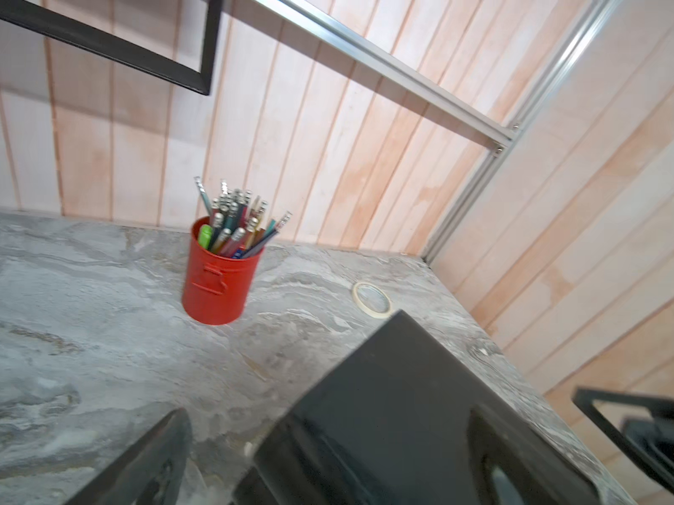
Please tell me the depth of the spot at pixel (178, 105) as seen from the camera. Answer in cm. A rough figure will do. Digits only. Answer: 44
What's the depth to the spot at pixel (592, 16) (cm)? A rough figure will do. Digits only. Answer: 62
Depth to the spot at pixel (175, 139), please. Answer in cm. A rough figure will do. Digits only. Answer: 46
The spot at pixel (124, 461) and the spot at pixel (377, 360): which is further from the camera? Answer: spot at pixel (377, 360)
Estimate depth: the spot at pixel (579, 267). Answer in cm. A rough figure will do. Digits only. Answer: 63
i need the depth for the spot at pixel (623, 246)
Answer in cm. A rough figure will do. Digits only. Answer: 58
